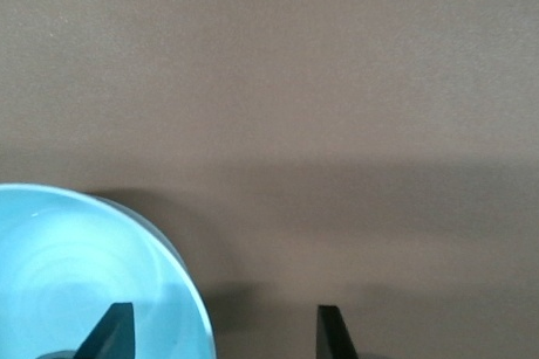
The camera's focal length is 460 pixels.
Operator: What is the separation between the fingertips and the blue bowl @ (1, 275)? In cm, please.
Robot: Close to 9.1 cm.
